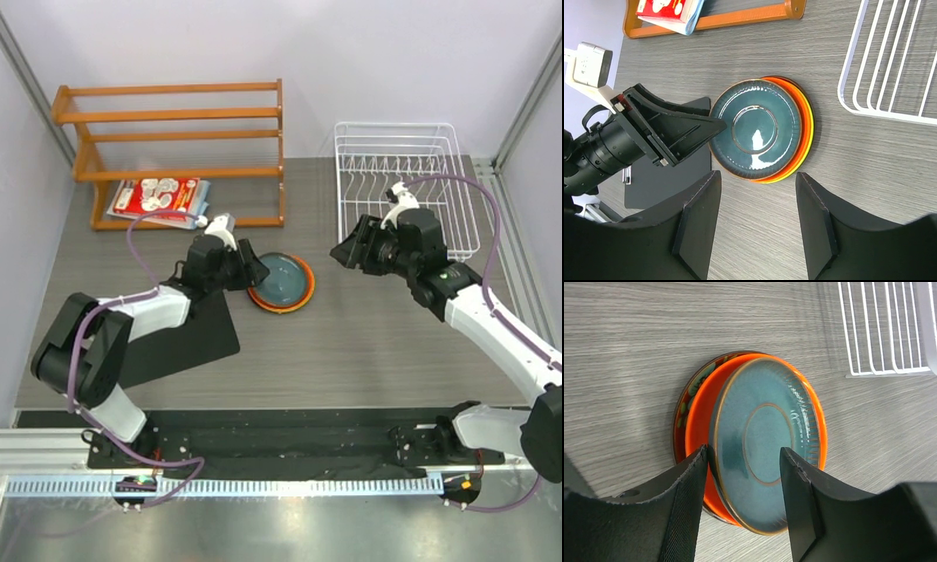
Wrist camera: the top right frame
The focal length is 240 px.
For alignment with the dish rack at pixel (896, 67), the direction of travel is right.
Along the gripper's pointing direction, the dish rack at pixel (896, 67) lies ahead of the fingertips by 17cm.
